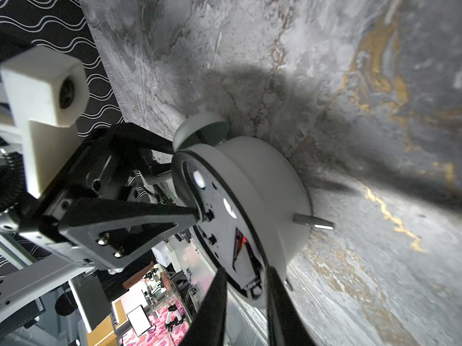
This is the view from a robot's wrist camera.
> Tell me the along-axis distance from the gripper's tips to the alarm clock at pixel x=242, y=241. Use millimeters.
22 mm.
